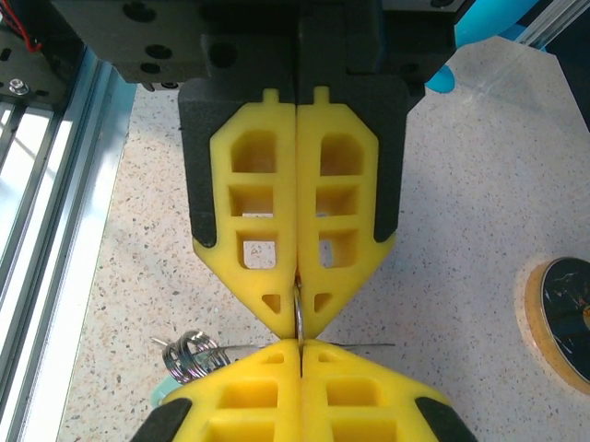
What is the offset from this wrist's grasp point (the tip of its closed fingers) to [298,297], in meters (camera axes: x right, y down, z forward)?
(-0.001, -0.016, -0.001)

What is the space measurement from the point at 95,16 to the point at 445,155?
46.3 centimetres

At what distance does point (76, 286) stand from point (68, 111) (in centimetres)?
16.9

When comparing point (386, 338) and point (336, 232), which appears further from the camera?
point (386, 338)

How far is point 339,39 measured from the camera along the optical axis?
8.1 centimetres

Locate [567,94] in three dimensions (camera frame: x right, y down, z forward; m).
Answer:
(0.488, -0.235, 0.643)

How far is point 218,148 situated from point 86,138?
0.314 m

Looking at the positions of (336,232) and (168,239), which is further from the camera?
(168,239)

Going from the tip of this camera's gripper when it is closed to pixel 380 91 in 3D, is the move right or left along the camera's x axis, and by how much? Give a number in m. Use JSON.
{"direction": "right", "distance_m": 0.018}

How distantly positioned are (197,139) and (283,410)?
58 mm

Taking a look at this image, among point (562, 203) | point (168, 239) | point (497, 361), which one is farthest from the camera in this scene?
point (562, 203)

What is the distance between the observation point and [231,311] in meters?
0.304

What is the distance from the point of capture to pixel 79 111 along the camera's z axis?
0.339 m

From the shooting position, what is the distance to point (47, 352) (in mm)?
254

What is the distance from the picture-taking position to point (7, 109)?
315mm

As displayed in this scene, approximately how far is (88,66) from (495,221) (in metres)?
0.494

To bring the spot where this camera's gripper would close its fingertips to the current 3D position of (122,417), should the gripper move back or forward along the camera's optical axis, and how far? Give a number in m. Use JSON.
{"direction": "forward", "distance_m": 0.158}

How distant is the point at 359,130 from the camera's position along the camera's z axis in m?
0.084

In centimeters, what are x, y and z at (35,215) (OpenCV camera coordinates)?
(-21.0, -0.8, 28.8)

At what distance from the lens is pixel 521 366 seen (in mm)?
374

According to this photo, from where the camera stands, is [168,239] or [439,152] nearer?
[168,239]

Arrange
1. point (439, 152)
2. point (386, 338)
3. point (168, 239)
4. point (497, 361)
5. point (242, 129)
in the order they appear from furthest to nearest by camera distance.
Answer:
1. point (439, 152)
2. point (497, 361)
3. point (386, 338)
4. point (168, 239)
5. point (242, 129)

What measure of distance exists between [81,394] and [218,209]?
24.3 centimetres

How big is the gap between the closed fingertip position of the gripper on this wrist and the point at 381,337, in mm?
267

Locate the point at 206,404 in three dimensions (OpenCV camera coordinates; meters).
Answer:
(-0.016, 0.031, 0.062)

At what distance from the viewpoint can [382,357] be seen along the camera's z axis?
33.0 cm

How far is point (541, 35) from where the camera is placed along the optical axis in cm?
69.8
